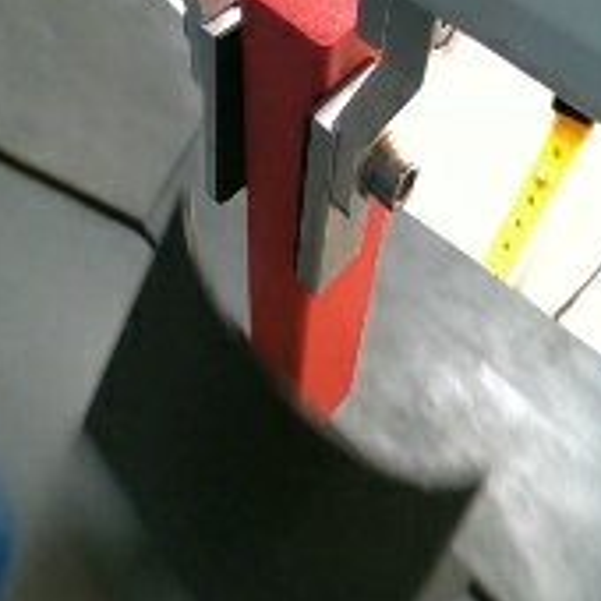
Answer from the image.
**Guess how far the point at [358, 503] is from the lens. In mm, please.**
Around 147 mm.

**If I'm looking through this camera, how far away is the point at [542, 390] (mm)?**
Around 424 mm.

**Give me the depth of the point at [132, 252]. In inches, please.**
Around 17.5 in.

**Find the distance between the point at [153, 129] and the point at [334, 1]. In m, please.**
Around 0.464 m.

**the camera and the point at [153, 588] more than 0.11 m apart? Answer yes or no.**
Yes.

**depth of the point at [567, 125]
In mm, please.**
Around 545 mm.

